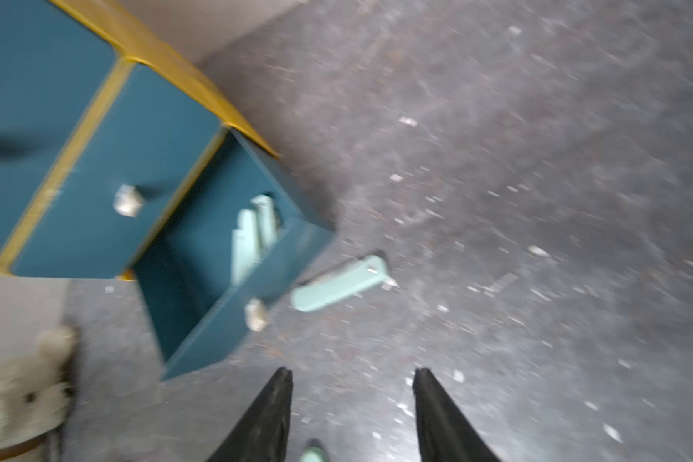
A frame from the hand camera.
<question>If the camera wanted to lean toward the bottom drawer seen at 196,305, which way would it lean, left or right?</question>
<answer>left</answer>
<question>If this image were displayed normally, would the teal drawer seen at 155,132 show up on the right or left half?</question>
<answer>left</answer>
<question>After flipping this image so top swaps with bottom, is the teal drawer seen at 155,132 on the left or right?</question>
<answer>left</answer>
